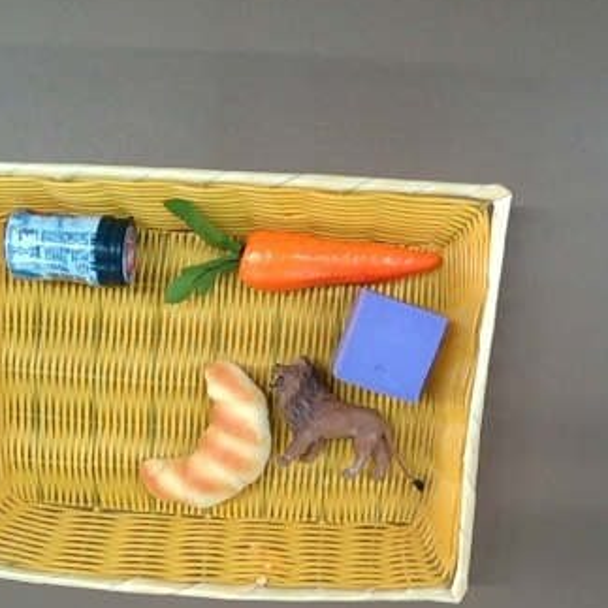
[request] Of the purple block @ <388, 347> and the yellow basket @ <57, 384>, which object has the smaller physical size?
[reply] purple block
[request] For the purple block @ <388, 347> to reach the location of the yellow basket @ <57, 384>, what distances along the camera's left/right, up/down and forward/back are needed? (in cm) Round it.
[reply] 25 left, 2 down and 6 forward
[request] In the picture, would the carrot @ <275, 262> be moved right or left to get to the yellow basket @ <57, 384>?
[reply] left
[request] To head to the yellow basket @ <57, 384>, should the carrot move down or up in the image?
[reply] down
